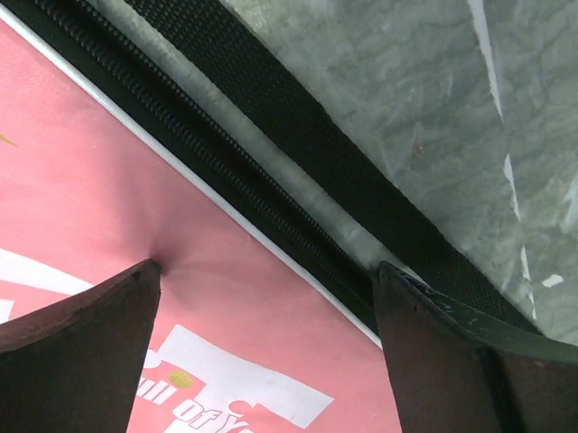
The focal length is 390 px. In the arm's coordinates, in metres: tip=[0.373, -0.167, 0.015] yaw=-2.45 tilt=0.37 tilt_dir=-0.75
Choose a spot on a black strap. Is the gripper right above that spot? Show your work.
Black strap: pixel (200, 26)
Where the gripper would land: (266, 264)
Error right in the picture ≈ -0.018 m
Error up in the picture ≈ 0.082 m
Picture right, in the arm's axes = (cos(yaw), sin(yaw)) = (cos(-2.45), sin(-2.45)) = (-0.770, -0.638)
Picture up, in the arm's axes = (-sin(yaw), cos(yaw)) = (0.638, -0.770)
Move = error right · picture right + error up · picture up = -0.018 · (-0.770, -0.638) + 0.082 · (0.638, -0.770) = (0.066, -0.052) m
Target = tip + move = (0.373, -0.167) + (0.066, -0.052) = (0.439, -0.219) m
Distance to move = √(0.066² + (-0.052)²) = 0.084 m
Lined up (within 0.02 m)? 0.084 ≥ 0.02, so no
